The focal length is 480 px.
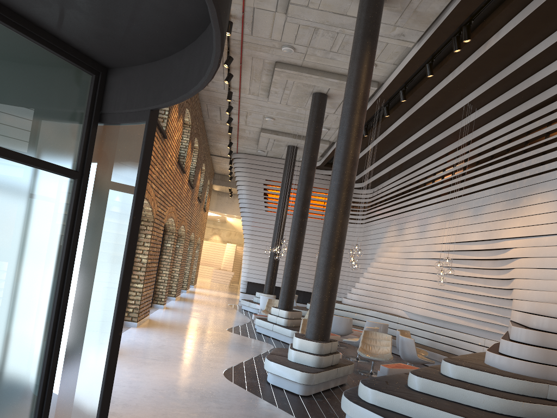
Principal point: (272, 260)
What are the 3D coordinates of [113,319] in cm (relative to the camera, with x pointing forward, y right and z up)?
(272, -90, -33)

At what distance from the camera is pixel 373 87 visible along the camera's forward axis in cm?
1076

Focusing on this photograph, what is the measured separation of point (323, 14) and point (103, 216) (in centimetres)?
671

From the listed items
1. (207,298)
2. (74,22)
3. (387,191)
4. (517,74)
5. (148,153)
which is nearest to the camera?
(74,22)

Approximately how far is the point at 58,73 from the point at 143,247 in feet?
24.0

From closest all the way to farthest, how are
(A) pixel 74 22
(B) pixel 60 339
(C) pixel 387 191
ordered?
(A) pixel 74 22 → (B) pixel 60 339 → (C) pixel 387 191

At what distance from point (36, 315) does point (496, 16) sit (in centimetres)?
763

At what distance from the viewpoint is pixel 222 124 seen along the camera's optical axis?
16.1 m

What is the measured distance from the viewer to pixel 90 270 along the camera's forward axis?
9.67ft

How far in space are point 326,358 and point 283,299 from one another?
15.2ft

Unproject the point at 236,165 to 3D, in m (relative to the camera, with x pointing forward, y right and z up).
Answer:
(20.22, -1.54, 4.03)

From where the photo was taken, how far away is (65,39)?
2.63 m

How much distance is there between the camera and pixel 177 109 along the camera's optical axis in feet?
34.1

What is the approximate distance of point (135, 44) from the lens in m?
2.54

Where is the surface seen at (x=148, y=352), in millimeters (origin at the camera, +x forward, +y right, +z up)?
(7659, -1983, -1469)

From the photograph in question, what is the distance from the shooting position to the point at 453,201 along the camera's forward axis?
1114 centimetres

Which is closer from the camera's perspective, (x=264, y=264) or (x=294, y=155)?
(x=294, y=155)

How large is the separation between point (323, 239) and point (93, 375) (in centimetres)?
482

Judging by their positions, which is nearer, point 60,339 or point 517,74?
point 60,339

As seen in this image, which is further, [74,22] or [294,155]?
[294,155]

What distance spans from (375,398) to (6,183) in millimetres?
4111

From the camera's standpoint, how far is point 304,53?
9.91 m

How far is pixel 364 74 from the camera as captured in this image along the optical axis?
7139 mm
